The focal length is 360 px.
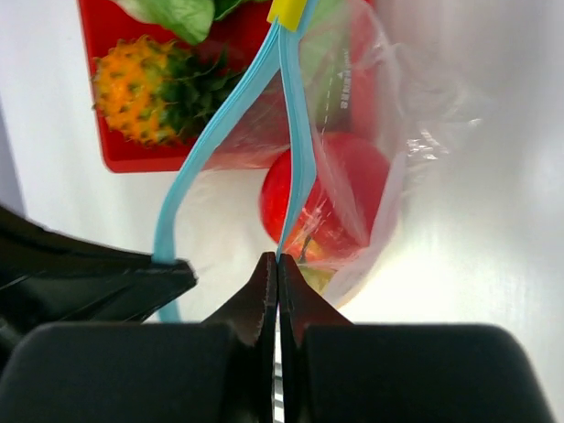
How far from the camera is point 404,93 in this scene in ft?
0.938

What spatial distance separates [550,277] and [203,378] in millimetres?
306

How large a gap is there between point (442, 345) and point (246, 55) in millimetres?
349

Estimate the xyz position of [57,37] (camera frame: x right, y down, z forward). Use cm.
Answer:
(-32.1, -24.8, 50.9)

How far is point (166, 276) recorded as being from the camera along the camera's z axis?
0.204 meters

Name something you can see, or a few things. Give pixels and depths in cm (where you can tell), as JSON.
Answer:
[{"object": "orange spiky fruit", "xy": [136, 88], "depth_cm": 30.5}, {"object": "zipper", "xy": [298, 147]}]

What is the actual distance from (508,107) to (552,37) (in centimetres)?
4.7

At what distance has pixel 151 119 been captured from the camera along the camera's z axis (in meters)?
0.316

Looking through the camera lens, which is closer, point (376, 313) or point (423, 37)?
point (423, 37)

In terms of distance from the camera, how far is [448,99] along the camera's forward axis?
271 mm

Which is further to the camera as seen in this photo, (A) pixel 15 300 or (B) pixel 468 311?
(B) pixel 468 311

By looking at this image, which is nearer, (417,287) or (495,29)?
(495,29)

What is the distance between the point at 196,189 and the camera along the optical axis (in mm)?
423

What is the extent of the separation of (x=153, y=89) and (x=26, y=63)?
415 mm

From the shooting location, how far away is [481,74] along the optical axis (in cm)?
25.7

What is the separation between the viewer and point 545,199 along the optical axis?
0.251 metres

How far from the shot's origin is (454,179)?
27.9 centimetres

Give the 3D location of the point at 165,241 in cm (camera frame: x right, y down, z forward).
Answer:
(-6.5, 1.7, 20.0)
